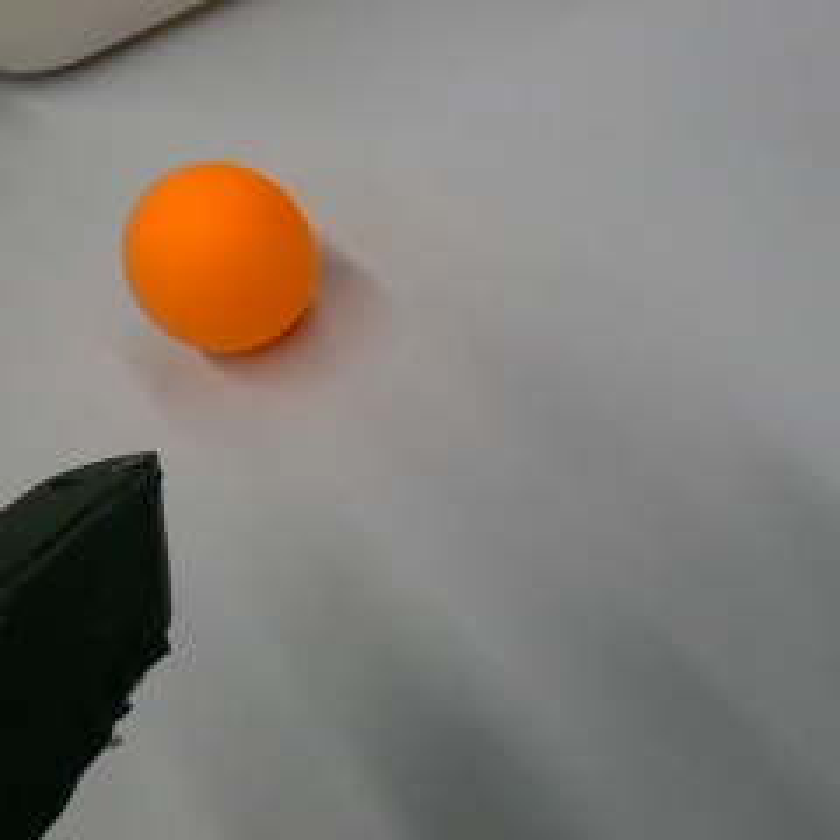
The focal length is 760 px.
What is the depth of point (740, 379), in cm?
15.9
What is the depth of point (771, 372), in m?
0.159
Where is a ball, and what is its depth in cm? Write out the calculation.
Pixel: (218, 257)
Edge pixels: (220, 162), (220, 355)
Size in pixels = 355 - 162 = 193 px
Actual size ~ 3.9 cm
Distance = focal length * actual size / size in pixels = 760 * 3.9 / 193 = 15.4 cm
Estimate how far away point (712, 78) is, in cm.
21.8
